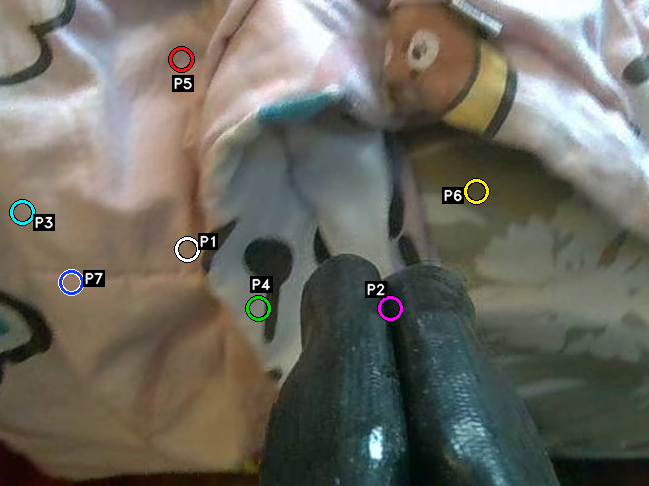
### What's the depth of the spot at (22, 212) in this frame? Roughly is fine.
about 21 cm

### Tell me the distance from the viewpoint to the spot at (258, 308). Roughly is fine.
about 18 cm

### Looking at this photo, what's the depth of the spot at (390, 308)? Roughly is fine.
about 8 cm

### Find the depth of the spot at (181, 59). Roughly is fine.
about 23 cm

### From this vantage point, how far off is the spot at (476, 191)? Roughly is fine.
about 23 cm

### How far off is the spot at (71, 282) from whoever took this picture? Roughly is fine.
about 22 cm

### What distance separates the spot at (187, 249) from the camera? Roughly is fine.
about 21 cm

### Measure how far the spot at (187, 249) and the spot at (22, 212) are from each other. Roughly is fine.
about 7 cm

